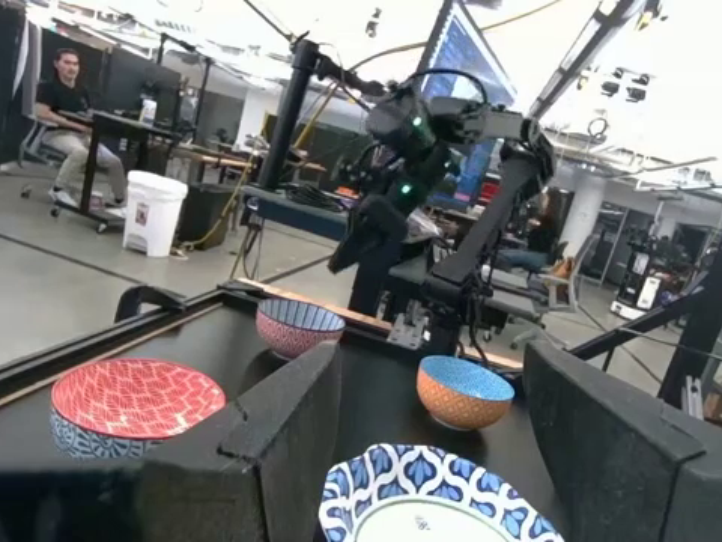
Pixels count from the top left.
Q1. From this vantage point, how far off is the spot at pixel x=3, y=194 (centimetres)?
A1. Roughly 442 cm

Q2. Depth of the spot at pixel x=104, y=26 from the viewer (centimetres)?
A2. Roughly 461 cm

Q3. Depth reading at the spot at pixel x=403, y=51 (centimetres)?
A3. Roughly 392 cm

Q4. how far the spot at pixel x=104, y=26 from the spot at pixel x=98, y=264
Report lengths in centimetres.
A4. Roughly 265 cm

Q5. The spot at pixel x=458, y=468 from the spot at pixel x=3, y=194, distance (centimetres)?
A5. Roughly 520 cm

Q6. Depth to the spot at pixel x=324, y=377, please. Report lengths in centimetres.
A6. Roughly 9 cm

Q7. camera to the spot at pixel x=458, y=468 distance pls
Report lengths in centimetres.
A7. Roughly 42 cm

Q8. Give the depth of the spot at pixel x=115, y=223 relative to the camera. Report lengths in centimetres.
A8. Roughly 416 cm

